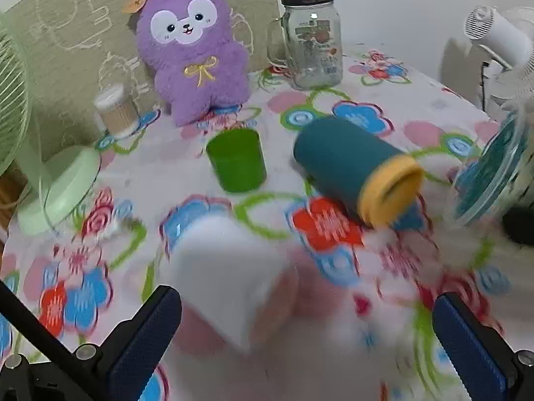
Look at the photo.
[request] Is the green cup at pixel (248, 171) more than 0.037 m wide, edge to edge?
[reply] yes
[request] What's the depth of the green cup at pixel (248, 171) in this frame? [m]
[reply] 0.275
